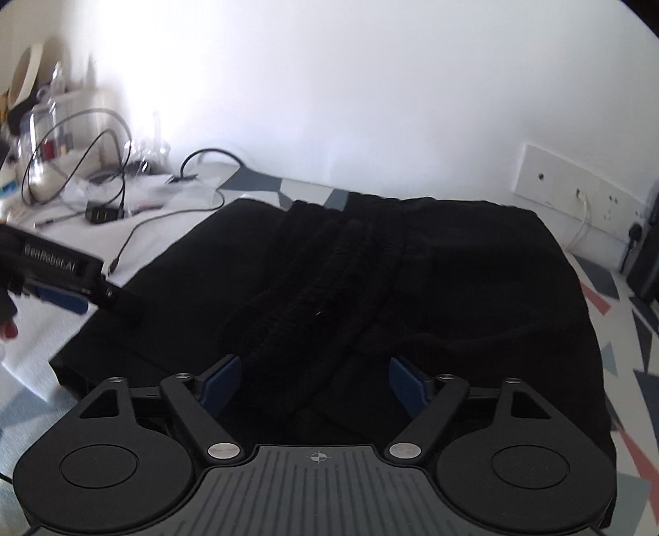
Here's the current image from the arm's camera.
(1) please estimate depth for the surface at (527, 70)
[inches]
Solution: 11.6 in
(2) Which has the larger depth value, the surface at (200, 335) or the surface at (439, 480)?
Solution: The surface at (200, 335)
(3) Checking: how far is the surface at (99, 286) from my camera right now? [inches]
Solution: 6.0 in
(4) closer one? the surface at (78, 258) / the surface at (504, 439)
Solution: The surface at (504, 439)
(5) Distance of the surface at (222, 120) from the lens? [inches]
Solution: 19.3 in
(6) Please give distance of the surface at (222, 120) from the surface at (527, 70). [inches]
Solution: 21.0 in
(7) How far off is the surface at (439, 480) from the surface at (78, 258)? [inches]
Solution: 7.4 in
